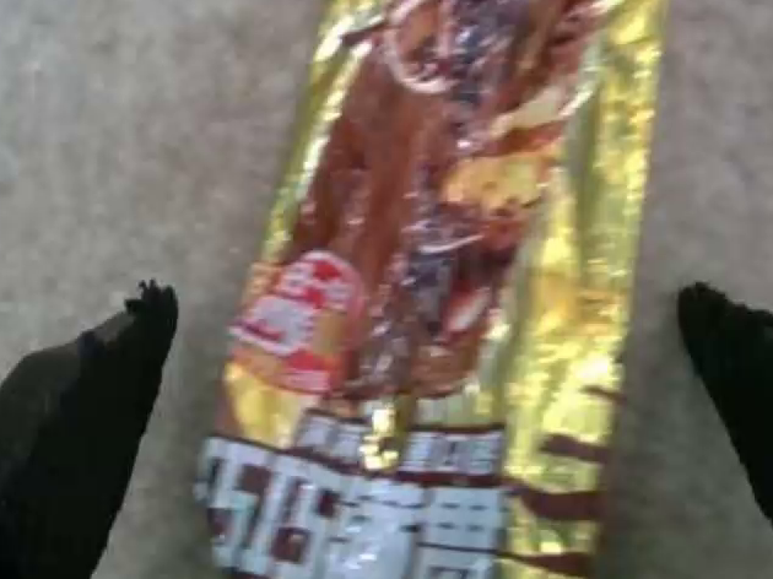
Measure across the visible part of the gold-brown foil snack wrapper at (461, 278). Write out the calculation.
True size: about 6.9 cm
Endpoints: (261, 252), (628, 301)
Apparent size = sqrt((628 - 261)^2 + (301 - 252)^2) = 370 px
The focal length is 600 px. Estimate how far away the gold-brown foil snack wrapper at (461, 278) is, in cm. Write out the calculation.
Depth = focal length * true size / apparent size = 600 * 6.9 / 370 = 11.2 cm
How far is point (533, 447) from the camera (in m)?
0.100
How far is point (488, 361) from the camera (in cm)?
10.6
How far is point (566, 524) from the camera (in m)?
0.097
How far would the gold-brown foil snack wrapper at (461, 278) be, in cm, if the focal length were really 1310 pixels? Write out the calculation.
Depth = focal length * true size / apparent size = 1310 * 6.9 / 370 = 24.4 cm
